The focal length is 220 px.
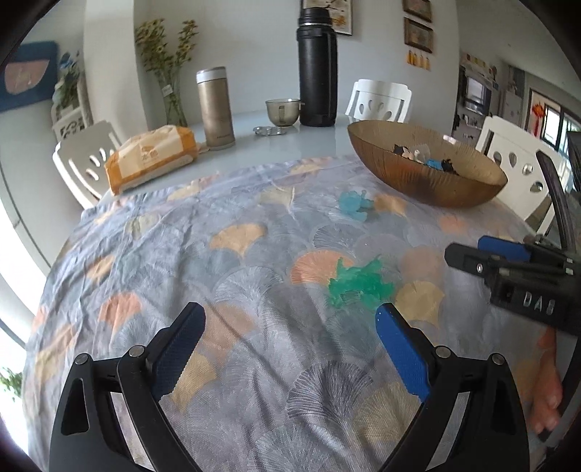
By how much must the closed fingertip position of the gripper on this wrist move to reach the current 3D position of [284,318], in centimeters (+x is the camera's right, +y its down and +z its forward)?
(-0.2, 2.0, 2.3)

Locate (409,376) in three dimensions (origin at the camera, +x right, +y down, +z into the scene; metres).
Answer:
(0.047, 0.052, 0.066)

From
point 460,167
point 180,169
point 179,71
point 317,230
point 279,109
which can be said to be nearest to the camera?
point 317,230

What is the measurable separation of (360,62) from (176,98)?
908 millimetres

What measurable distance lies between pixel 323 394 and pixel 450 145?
1.418 ft

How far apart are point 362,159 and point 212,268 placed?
229 millimetres

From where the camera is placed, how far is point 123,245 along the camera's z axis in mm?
219

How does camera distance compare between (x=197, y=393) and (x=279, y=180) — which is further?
(x=279, y=180)

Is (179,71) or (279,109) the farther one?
(179,71)

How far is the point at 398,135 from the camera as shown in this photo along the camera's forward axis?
35.9cm

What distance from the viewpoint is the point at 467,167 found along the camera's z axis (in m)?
0.286

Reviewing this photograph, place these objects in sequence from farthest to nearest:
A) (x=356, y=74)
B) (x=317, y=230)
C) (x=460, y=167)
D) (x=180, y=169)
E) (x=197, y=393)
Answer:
(x=356, y=74), (x=180, y=169), (x=460, y=167), (x=317, y=230), (x=197, y=393)

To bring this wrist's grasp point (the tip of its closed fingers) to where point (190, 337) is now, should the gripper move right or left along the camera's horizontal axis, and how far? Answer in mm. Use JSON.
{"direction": "left", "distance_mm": 45}

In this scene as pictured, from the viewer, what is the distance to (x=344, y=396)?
0.109 meters

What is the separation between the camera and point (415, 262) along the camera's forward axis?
0.187 meters

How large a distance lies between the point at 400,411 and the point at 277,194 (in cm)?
26.6

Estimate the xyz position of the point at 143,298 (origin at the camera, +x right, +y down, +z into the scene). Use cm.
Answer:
(-12.8, 5.0, 16.5)

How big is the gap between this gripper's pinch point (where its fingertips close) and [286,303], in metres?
0.036

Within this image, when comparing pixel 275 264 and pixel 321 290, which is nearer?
pixel 321 290

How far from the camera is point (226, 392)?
4.45 inches

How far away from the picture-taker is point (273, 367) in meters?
0.127

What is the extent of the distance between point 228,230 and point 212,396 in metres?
0.167

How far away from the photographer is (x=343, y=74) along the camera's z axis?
34.31 inches

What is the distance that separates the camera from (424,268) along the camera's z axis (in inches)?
7.12

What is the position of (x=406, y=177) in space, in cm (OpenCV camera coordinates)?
(13.2, -7.2, 21.7)

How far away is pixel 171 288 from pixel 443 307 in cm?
23.3

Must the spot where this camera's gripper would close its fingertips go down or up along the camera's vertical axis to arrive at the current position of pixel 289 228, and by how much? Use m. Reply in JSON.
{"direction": "up", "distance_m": 0.050}
